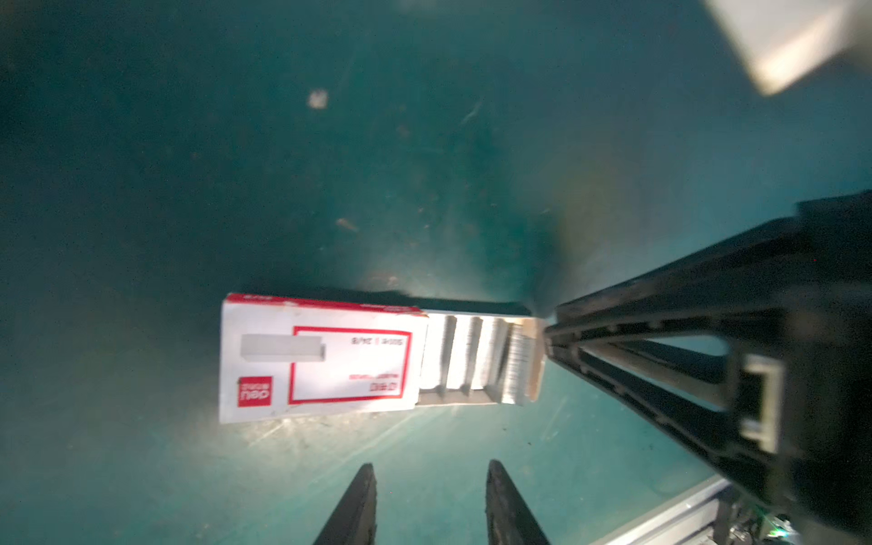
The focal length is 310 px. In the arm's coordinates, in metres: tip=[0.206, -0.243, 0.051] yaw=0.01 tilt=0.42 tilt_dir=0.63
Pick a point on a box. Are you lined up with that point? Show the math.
Box: at (320, 364)
Where the gripper would land: (402, 405)
Gap right in the picture ~ -0.029 m
Gap up in the picture ~ 0.022 m
Picture right, in the arm's axes = (cos(yaw), sin(yaw)) = (cos(0.01), sin(0.01)) = (1.000, 0.010)
Picture up, in the arm's axes = (-sin(yaw), cos(yaw)) = (-0.010, 1.000)
Move = gap right * picture right + gap up * picture up = -0.029 * (1.000, 0.010) + 0.022 * (-0.010, 1.000) = (-0.029, 0.022) m
Goal = tip + move = (0.206, -0.243) + (-0.029, 0.022) = (0.177, -0.221) m
Length of the move = sqrt((-0.029)**2 + 0.022**2) = 0.036 m
Lined up (within 0.02 m)? 0.036 >= 0.02, so no
